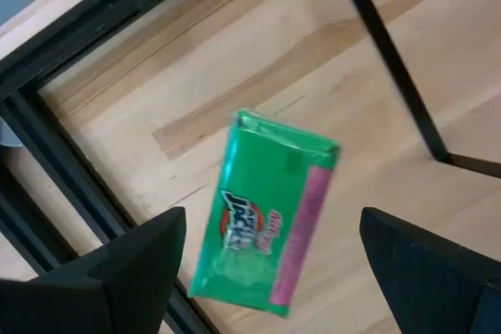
Operator: Along its longest axis, how long is the box? I need it in cm. Use a full sentence.
Robot: The longest side of the box is approximately 6.6 centimeters.
Operator: Tell me the width of the box in the real world. I need it in cm. Use a full sentence.
Robot: A gripper closing on the box needs an opening of about 3.6 centimeters.
